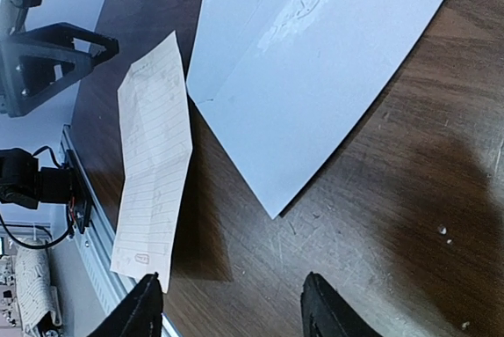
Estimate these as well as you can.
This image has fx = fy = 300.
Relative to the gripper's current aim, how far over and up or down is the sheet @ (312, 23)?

1.8 in right and 3.2 in up

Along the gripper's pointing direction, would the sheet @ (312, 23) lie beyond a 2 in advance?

yes

